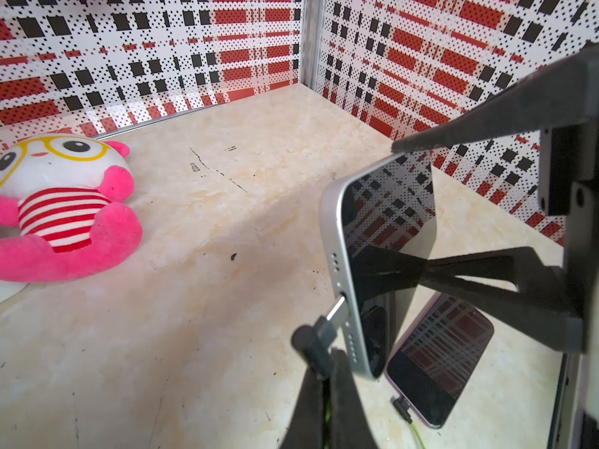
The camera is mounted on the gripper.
Input: Along the viewing direction, how far away is the point at column 62, row 411?
Output: 0.239m
Input: which is nearer, the point at column 195, row 373 or the point at column 131, row 255
Output: the point at column 195, row 373
Input: I'd like to know which is nearer the camera: the point at column 516, row 37 or the point at column 84, row 213.
Output: the point at column 84, row 213
Input: The point at column 347, row 136 — depth?
Output: 0.548m
